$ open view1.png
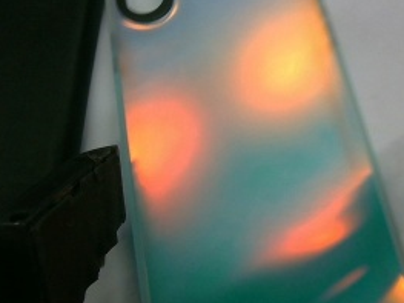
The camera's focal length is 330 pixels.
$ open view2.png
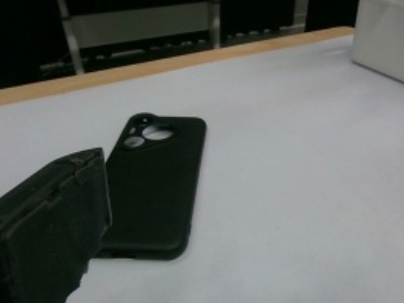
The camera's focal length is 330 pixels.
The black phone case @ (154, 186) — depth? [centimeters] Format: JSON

{"answer_cm": 25.6}

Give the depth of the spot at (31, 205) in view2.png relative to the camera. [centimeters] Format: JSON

{"answer_cm": 6.7}

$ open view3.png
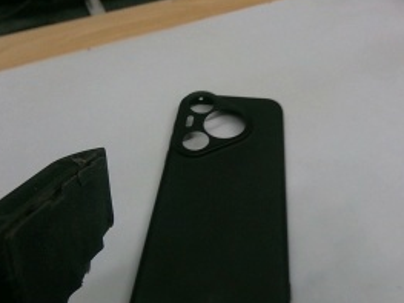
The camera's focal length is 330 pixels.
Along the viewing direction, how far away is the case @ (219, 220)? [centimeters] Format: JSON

{"answer_cm": 18.7}

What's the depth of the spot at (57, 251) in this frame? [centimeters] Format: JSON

{"answer_cm": 6.9}

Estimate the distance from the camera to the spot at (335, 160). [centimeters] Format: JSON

{"answer_cm": 22.1}

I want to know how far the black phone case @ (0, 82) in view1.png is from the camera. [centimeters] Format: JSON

{"answer_cm": 11.3}

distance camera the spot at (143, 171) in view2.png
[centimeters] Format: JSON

{"answer_cm": 27.1}

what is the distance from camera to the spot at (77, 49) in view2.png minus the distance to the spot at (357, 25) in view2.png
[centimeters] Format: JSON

{"answer_cm": 119.7}

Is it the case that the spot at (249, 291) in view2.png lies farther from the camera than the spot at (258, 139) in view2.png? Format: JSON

{"answer": false}

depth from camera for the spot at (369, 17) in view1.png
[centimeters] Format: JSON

{"answer_cm": 12.3}

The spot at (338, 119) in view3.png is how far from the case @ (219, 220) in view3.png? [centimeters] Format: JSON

{"answer_cm": 13.0}

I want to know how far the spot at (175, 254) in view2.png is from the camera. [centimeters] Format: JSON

{"answer_cm": 21.2}

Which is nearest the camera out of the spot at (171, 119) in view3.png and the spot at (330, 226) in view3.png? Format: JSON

{"answer": "spot at (330, 226) in view3.png"}

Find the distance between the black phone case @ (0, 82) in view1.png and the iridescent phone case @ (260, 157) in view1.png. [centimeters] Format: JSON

{"answer_cm": 8.6}

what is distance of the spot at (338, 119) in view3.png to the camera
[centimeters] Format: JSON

{"answer_cm": 24.7}

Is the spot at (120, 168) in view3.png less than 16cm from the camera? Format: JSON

{"answer": false}

